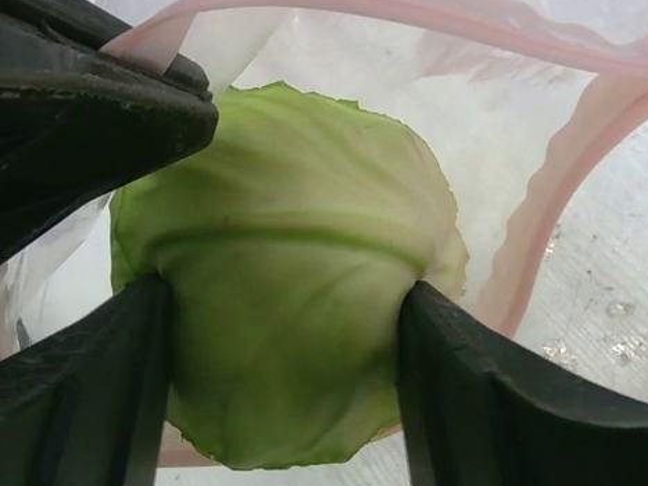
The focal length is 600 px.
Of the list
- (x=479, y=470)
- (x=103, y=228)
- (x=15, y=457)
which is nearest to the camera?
(x=15, y=457)

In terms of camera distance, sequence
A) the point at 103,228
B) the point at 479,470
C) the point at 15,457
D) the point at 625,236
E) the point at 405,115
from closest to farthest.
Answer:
the point at 15,457, the point at 479,470, the point at 625,236, the point at 405,115, the point at 103,228

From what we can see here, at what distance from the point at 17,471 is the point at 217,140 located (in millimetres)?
78

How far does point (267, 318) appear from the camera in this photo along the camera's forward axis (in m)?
0.122

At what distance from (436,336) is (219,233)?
47 millimetres

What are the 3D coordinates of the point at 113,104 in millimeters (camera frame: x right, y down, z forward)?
(-31, -21, 87)

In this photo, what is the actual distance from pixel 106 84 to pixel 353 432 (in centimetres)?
8.8

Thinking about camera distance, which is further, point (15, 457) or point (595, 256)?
point (595, 256)

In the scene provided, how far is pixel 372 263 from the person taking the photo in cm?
12.4

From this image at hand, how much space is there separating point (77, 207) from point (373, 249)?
0.191 feet

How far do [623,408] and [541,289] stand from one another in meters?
0.212

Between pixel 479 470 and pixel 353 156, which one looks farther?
pixel 353 156

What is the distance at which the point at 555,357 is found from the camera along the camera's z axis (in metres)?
0.267

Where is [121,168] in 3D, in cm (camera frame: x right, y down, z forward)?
(-3.6, -1.3, 10.6)

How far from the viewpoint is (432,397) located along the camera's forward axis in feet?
0.355

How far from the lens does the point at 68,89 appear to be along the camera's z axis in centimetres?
7.9

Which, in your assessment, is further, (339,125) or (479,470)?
(339,125)

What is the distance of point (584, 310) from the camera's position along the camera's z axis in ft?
0.876

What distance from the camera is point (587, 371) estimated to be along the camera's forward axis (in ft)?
0.859

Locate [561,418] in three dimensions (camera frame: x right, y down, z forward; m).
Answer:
(0.024, 0.018, 0.062)

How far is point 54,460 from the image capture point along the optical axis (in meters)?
0.072

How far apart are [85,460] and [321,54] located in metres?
0.287

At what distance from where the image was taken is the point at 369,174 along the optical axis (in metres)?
0.129
